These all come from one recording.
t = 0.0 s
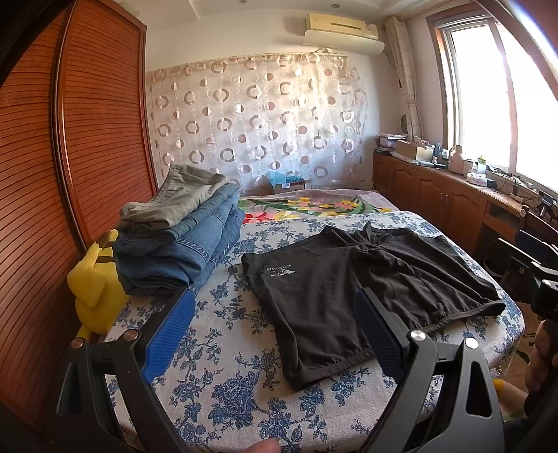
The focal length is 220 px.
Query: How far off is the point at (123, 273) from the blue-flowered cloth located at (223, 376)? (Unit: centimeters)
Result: That's roughly 21.2 centimeters.
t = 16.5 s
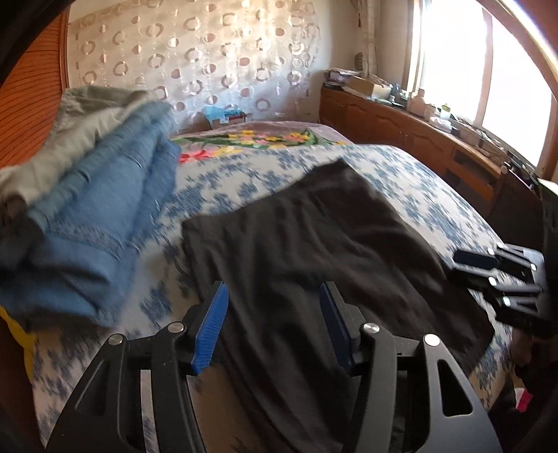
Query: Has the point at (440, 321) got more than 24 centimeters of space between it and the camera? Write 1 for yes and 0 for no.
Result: 0
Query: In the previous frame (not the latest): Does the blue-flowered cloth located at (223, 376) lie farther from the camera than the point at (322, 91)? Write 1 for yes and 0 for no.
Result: 0
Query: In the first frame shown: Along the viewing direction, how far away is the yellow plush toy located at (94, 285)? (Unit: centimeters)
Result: The camera is 43.5 centimeters from the yellow plush toy located at (94, 285).
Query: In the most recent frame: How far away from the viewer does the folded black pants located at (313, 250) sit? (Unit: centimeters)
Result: The camera is 18.0 centimeters from the folded black pants located at (313, 250).
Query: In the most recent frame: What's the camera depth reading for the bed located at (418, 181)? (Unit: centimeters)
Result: I'd estimate 31.9 centimeters.
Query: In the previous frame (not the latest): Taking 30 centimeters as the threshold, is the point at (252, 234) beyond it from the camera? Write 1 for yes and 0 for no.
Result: 1
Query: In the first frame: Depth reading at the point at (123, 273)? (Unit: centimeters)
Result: Around 26.8 centimeters.
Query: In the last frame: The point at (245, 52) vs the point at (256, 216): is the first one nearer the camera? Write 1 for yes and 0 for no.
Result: 0
